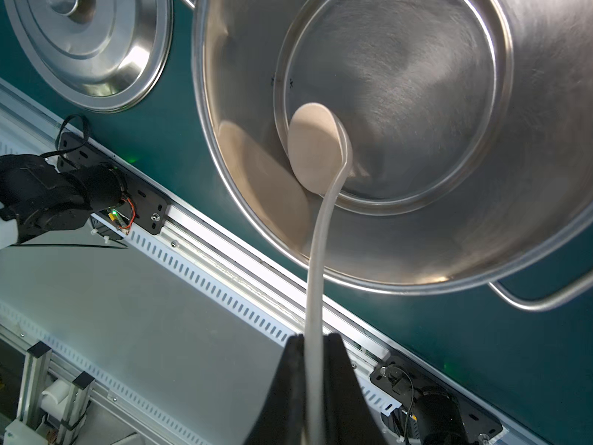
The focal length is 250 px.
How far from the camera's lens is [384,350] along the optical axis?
39.8 cm

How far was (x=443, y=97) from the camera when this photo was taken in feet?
0.896

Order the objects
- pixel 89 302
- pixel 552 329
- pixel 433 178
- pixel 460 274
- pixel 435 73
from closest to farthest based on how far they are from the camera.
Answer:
1. pixel 460 274
2. pixel 435 73
3. pixel 433 178
4. pixel 552 329
5. pixel 89 302

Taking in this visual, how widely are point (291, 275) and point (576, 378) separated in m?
0.419

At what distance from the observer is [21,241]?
0.293m

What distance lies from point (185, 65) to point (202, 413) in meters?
0.611

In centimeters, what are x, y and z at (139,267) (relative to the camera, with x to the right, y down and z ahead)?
(-28.4, 7.4, 46.2)

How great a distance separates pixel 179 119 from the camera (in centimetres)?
36.1

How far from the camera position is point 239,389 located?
1.627ft

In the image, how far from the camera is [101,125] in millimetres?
394

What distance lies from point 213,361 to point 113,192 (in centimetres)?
32.9

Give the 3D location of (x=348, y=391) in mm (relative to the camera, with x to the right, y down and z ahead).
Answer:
(13, 40, 64)

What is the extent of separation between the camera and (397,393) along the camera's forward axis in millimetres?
398

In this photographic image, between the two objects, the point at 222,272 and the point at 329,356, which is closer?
the point at 329,356

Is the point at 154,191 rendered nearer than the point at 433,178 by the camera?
No

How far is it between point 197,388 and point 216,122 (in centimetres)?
53.7

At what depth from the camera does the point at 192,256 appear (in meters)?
0.427
